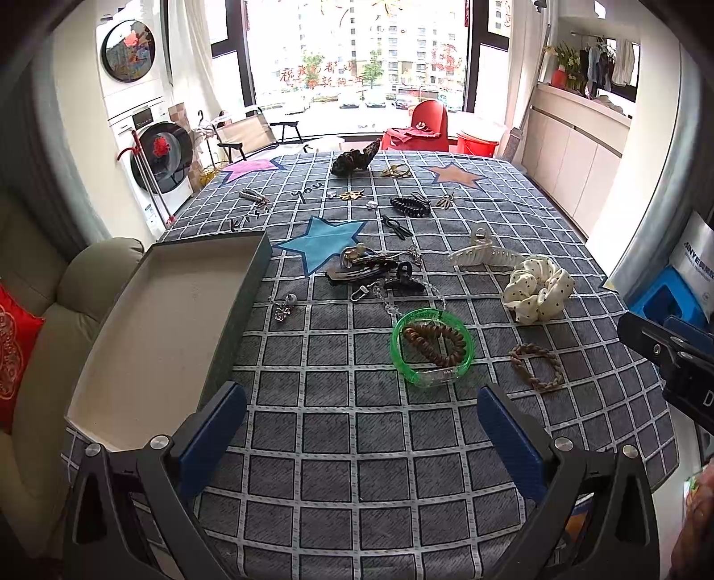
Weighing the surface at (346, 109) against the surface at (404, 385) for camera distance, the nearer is the surface at (404, 385).
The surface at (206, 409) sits 8.2 cm from the camera.
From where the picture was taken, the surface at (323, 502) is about 16.3 cm away.
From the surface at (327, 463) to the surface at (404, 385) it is 9.0 cm.
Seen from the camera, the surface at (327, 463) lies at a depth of 18.4 cm.
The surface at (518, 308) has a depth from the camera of 24.7 cm.
